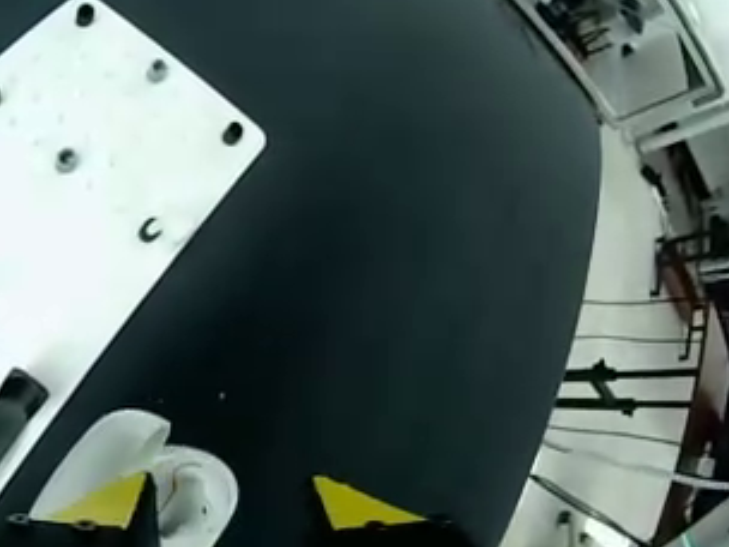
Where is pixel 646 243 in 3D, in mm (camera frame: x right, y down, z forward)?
(1559, -167, 2456)

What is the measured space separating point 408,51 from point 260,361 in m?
0.29

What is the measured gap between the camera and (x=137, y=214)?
0.828 ft

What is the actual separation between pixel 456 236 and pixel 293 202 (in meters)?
0.15

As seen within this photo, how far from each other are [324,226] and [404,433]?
0.501 ft

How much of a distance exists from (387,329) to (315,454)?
0.321ft

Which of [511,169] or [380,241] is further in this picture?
[511,169]

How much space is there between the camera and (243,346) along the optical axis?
0.28m

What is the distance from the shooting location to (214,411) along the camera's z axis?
0.27 metres

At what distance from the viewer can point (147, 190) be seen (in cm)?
25.8

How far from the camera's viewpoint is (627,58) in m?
2.67

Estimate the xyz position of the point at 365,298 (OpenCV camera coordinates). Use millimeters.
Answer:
(1, 17, 340)

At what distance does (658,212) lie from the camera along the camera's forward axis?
2.67m

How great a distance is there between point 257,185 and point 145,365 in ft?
0.43

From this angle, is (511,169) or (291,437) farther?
(511,169)

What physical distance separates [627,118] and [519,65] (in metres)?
2.19

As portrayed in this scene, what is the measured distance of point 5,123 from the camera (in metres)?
0.21

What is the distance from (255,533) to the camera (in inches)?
10.66

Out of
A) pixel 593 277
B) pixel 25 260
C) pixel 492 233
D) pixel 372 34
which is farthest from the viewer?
pixel 593 277

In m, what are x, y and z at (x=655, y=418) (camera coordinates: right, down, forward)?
(1.672, 0.752, 2.405)

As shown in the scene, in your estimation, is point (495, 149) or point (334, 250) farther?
point (495, 149)

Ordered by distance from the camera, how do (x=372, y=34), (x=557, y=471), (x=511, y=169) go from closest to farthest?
(x=372, y=34), (x=511, y=169), (x=557, y=471)

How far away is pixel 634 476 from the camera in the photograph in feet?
7.24
